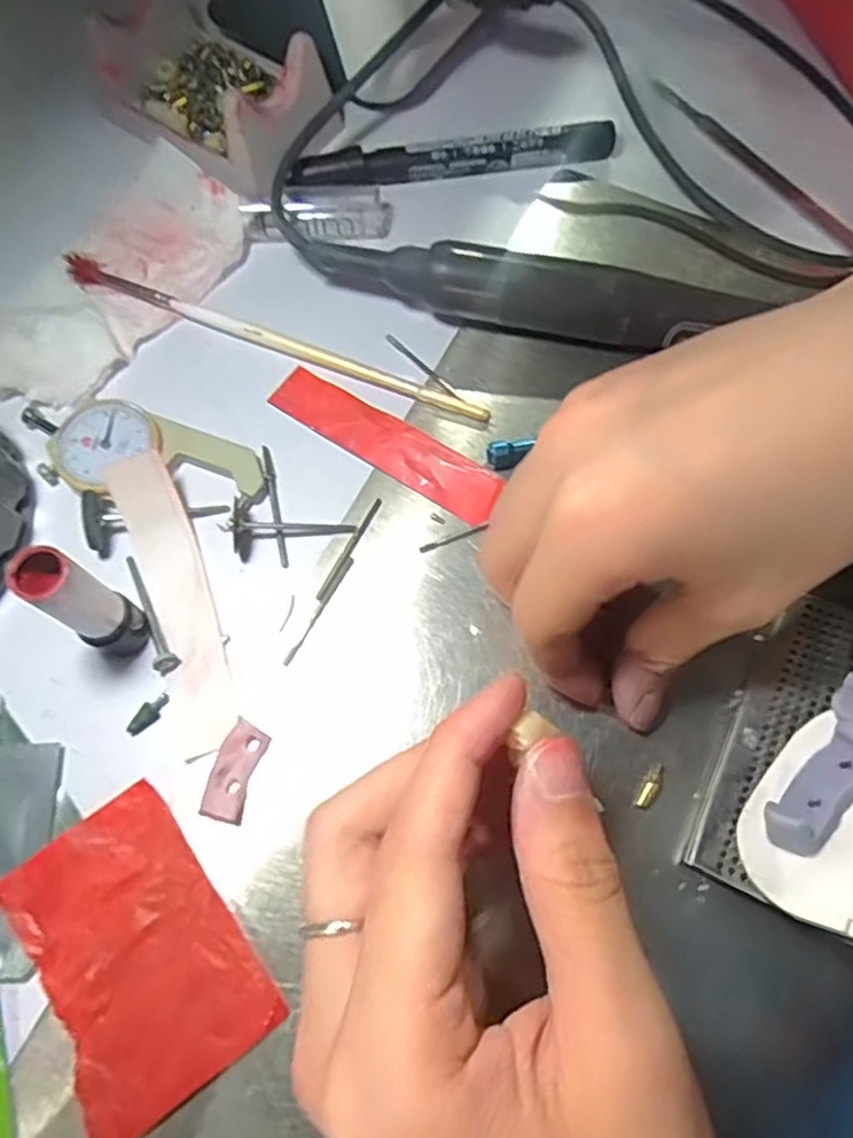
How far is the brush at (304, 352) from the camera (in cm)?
29.0
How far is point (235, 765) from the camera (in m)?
0.229
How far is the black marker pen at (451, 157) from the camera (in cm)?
31.9
